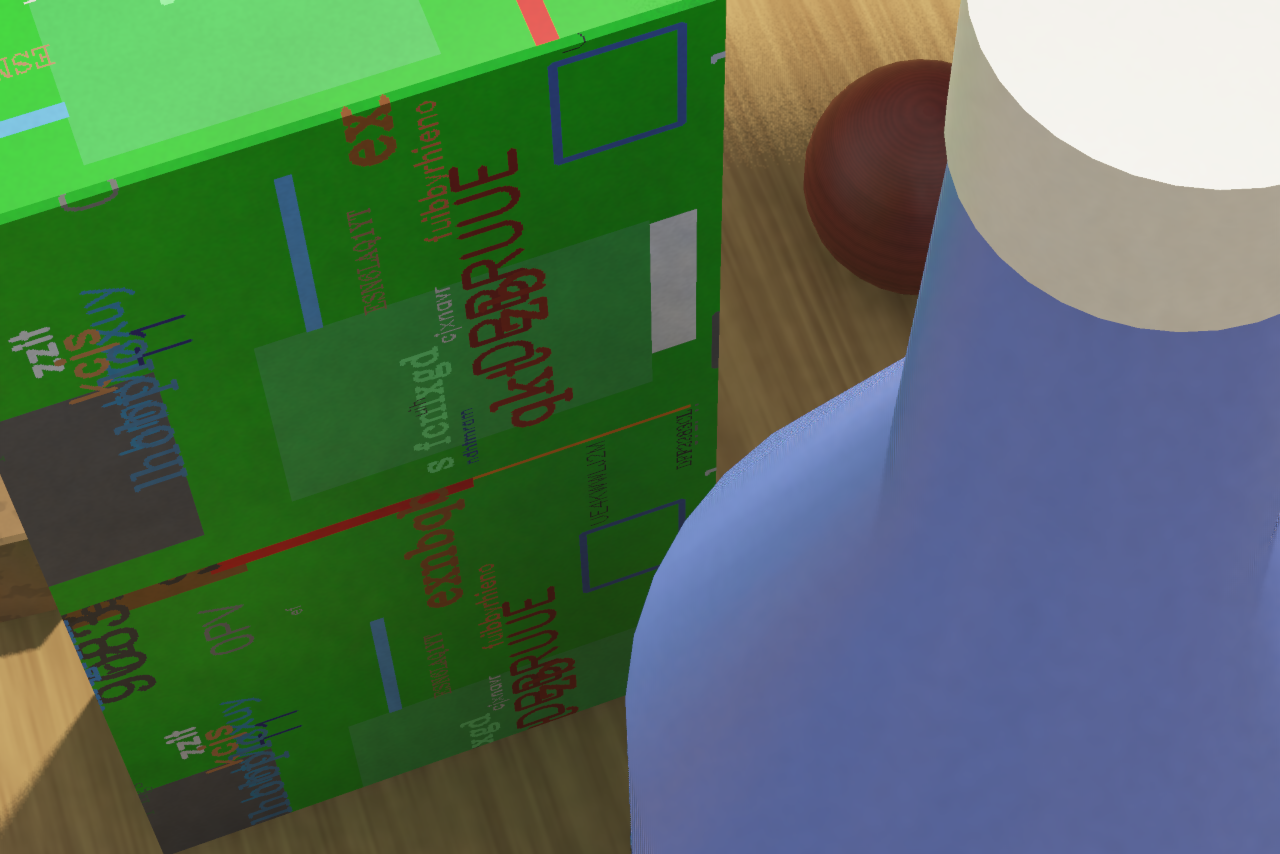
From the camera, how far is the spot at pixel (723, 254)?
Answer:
53.2 cm
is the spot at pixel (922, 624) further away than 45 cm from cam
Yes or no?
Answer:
no
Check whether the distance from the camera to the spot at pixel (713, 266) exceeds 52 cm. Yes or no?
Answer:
no
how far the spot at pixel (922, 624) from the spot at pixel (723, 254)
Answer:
29.2 cm
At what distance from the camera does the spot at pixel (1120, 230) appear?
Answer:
18.8 cm
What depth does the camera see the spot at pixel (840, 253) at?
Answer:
51.0 cm
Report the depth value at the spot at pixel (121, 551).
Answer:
39.1 cm
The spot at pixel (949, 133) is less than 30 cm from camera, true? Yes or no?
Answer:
yes
